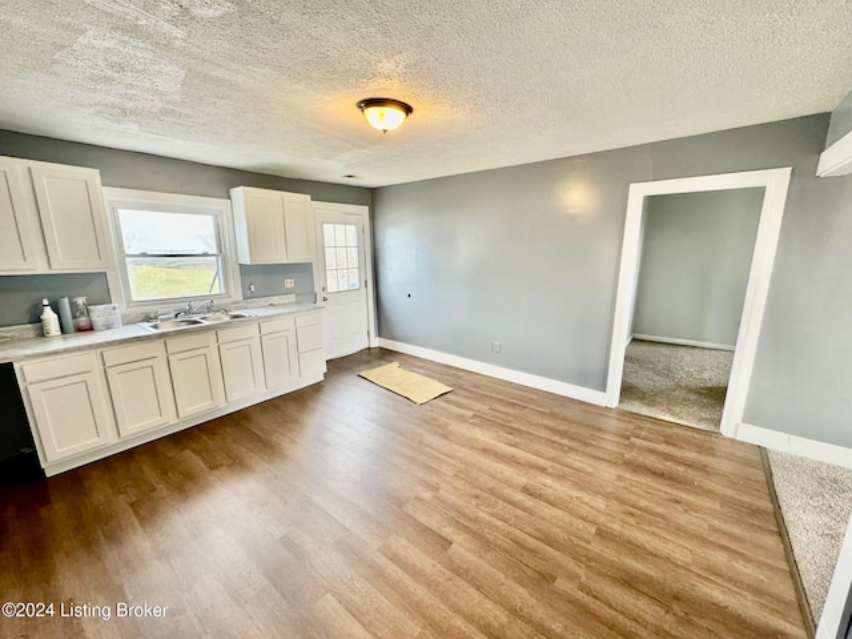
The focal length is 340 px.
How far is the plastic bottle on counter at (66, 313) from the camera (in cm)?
268.5
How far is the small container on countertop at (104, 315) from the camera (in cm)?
286.8
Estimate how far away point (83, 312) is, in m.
2.78
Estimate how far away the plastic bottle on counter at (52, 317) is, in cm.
260.7
